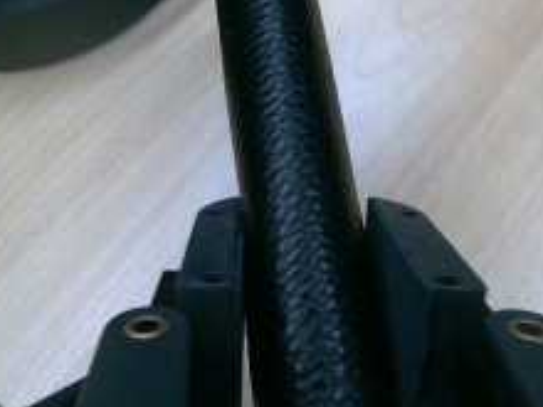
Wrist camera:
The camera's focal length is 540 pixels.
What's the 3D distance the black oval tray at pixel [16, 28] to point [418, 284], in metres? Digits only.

0.193

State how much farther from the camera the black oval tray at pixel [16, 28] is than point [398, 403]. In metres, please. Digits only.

0.121

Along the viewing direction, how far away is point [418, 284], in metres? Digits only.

0.078

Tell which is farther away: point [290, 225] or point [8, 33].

point [8, 33]

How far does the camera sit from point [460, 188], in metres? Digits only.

0.182

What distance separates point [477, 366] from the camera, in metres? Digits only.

0.071

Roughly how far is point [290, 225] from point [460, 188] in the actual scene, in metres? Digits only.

0.107

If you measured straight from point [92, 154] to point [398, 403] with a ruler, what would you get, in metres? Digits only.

0.158

